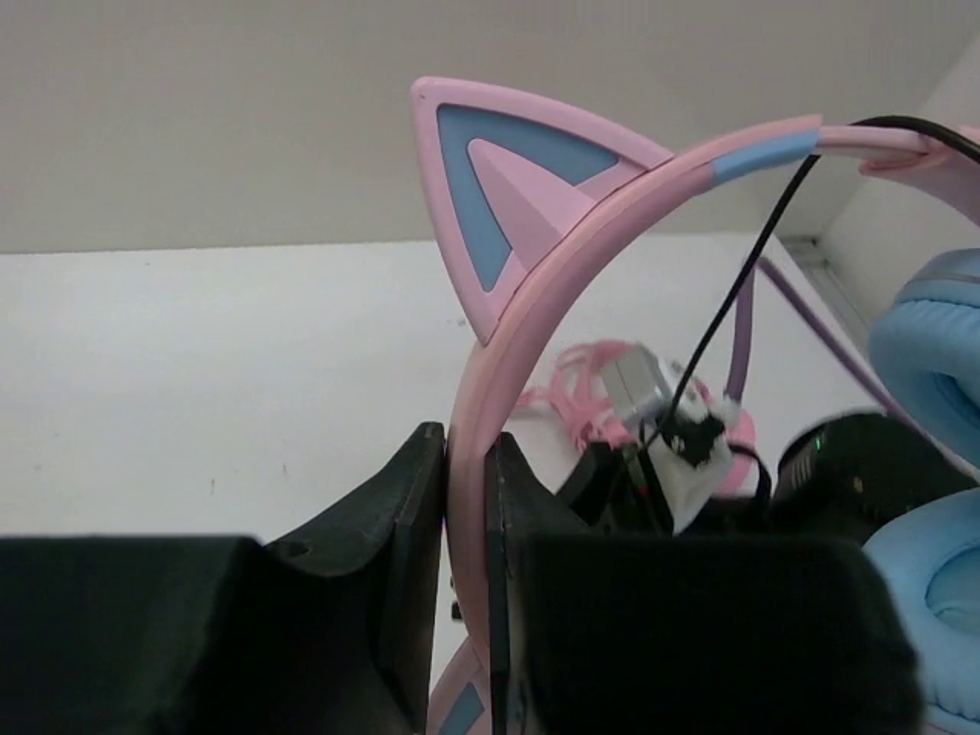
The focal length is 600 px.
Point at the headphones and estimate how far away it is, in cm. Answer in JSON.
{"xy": [539, 187], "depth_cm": 11.4}
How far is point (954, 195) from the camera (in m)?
0.14
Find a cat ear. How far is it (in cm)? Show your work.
Position in the image: (518, 164)
Edge pixels: (414, 87), (564, 235)
Span in pixels = √((564 − 414)² + (235 − 87)²) = 211 px
True span ≈ 4.0 cm
Depth = focal length × true span ÷ span in pixels = 600 × 4.0 ÷ 211 = 11.4 cm
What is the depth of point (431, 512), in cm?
11.3
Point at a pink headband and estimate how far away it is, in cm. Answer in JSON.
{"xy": [567, 228], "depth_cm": 11.5}
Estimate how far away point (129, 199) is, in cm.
65.0
